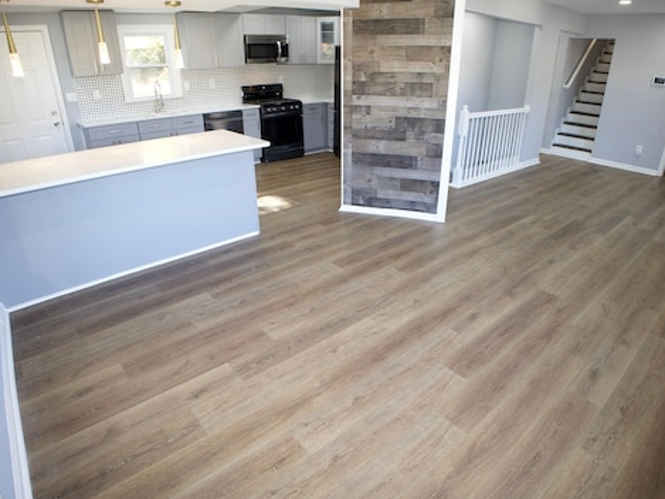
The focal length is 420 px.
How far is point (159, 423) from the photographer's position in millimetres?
2264

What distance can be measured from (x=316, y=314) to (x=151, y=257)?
1.71 metres

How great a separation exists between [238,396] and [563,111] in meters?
8.90

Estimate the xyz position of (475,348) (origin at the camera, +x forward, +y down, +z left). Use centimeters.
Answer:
(282, 67, -97)

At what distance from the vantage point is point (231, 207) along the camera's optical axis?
4241 millimetres

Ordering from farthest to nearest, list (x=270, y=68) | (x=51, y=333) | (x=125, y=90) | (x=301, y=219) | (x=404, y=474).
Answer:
(x=270, y=68) → (x=125, y=90) → (x=301, y=219) → (x=51, y=333) → (x=404, y=474)

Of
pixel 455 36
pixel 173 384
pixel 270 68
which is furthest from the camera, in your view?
pixel 270 68

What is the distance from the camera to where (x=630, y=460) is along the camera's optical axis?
2.06 meters

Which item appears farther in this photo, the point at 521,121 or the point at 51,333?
the point at 521,121

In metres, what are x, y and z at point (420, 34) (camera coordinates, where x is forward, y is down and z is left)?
(4.22, -2.16, -0.89)

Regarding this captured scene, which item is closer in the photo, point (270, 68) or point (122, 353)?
point (122, 353)

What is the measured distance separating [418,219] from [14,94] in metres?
5.15

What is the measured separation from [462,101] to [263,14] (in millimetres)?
3372

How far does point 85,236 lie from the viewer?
3425 millimetres

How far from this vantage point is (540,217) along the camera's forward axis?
502 cm

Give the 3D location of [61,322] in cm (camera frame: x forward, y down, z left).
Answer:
(309, 53, 196)

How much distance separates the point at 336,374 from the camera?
2.59 m

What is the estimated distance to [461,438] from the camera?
2.17m

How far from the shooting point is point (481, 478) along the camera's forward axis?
1.97 meters

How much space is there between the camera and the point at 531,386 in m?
2.50

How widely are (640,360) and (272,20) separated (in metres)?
6.56

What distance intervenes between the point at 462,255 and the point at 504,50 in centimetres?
452
